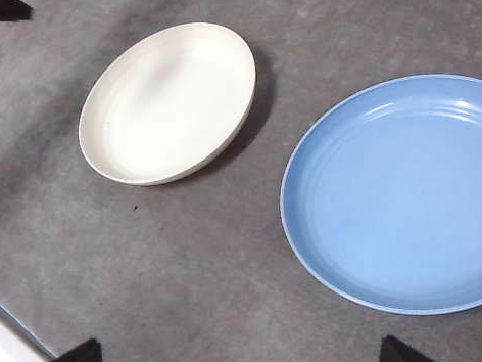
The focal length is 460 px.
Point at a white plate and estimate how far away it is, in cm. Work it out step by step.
Location: (167, 105)
Edges: (100, 173), (238, 35)
Size in the image = √((238 - 100)² + (173 - 35)²) = 195 px
True size ≈ 19.9 cm
Depth = focal length · true size / size in the image = 460 · 19.9 / 195 = 46.9 cm
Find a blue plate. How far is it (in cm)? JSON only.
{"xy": [420, 191], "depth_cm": 35.5}
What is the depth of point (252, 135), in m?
0.441
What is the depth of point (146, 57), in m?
0.527
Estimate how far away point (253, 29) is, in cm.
50.4
